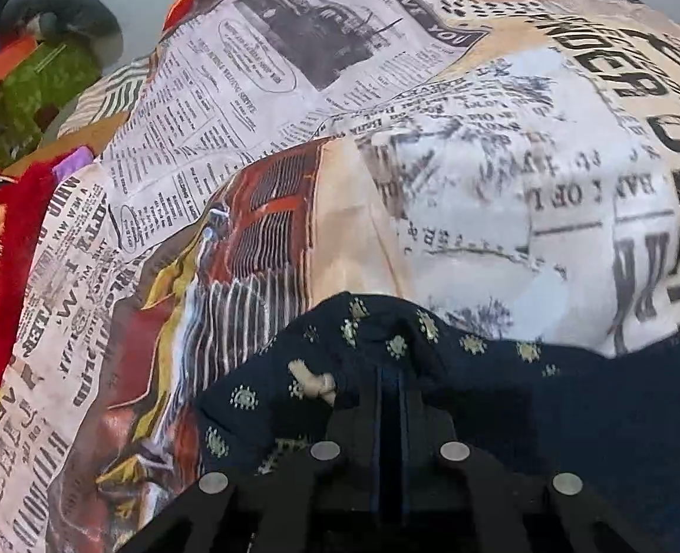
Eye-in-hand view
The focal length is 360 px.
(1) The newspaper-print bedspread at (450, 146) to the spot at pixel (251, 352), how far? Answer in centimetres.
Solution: 11.9
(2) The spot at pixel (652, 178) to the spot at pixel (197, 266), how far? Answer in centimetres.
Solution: 21.4
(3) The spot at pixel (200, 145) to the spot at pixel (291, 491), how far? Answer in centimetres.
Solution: 23.6
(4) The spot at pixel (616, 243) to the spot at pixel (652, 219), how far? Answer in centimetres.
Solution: 2.3
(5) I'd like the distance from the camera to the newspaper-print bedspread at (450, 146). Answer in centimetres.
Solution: 13.8
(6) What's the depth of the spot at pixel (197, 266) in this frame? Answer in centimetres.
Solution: 16.6
